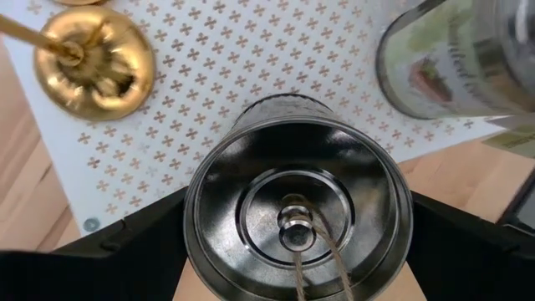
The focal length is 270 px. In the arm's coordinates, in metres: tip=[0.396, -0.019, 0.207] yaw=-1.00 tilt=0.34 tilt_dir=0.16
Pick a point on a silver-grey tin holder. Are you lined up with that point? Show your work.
Silver-grey tin holder: pixel (297, 217)
Where the gripper would land: (294, 200)
Offset right in the picture ≈ -0.006 m
Offset up in the picture ≈ 0.002 m
Picture right, in the arm's axes = (cos(yaw), sin(yaw)) = (cos(-1.00), sin(-1.00)) = (0.540, -0.841)
Picture up, in the arm's axes = (-sin(yaw), cos(yaw)) = (0.841, 0.540)
Move = offset right × picture right + offset up × picture up = -0.006 × (0.540, -0.841) + 0.002 × (0.841, 0.540) = (-0.002, 0.006) m
Goal = tip + move = (0.396, -0.019) + (-0.002, 0.006) = (0.394, -0.013) m
Distance to move = √((-0.002)² + 0.006²) = 0.006 m
Lined up (within 0.02 m)? 0.006 < 0.02, so yes
